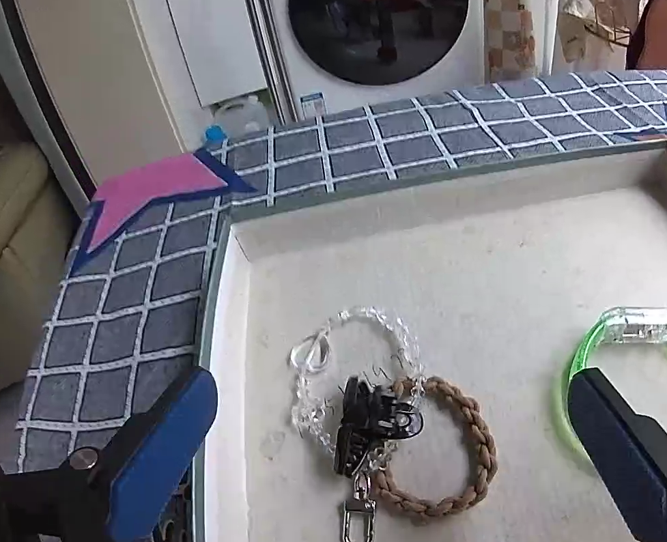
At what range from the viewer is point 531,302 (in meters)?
0.189

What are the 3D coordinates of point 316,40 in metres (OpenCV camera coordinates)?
(-0.062, -0.619, 1.021)

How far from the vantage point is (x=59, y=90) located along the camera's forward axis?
28.74 inches

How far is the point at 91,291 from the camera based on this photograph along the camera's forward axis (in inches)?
10.75

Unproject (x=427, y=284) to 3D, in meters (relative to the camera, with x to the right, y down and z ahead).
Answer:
(0.048, 0.007, 0.211)

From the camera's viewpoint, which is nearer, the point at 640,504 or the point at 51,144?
the point at 640,504

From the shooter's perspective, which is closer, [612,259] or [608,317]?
[608,317]

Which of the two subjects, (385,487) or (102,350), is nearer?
(385,487)

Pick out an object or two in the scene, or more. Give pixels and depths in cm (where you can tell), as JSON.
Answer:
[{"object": "silver clasp", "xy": [359, 505], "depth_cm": 14.1}, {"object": "pink star", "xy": [148, 198], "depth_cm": 33.6}, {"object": "clear bead bracelet", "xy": [360, 328]}, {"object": "brown braided bracelet", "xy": [455, 458]}, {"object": "shallow white-lined tray", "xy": [523, 260], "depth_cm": 20.8}]

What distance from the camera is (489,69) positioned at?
118.4cm

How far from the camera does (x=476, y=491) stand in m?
0.134

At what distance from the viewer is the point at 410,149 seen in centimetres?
30.2

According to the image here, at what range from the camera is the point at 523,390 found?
0.530 feet

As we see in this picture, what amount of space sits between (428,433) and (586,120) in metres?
0.293

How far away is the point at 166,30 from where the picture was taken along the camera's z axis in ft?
2.892

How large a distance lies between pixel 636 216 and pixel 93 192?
1093 millimetres

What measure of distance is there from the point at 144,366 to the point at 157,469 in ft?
0.503

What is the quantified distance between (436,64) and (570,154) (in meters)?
1.050
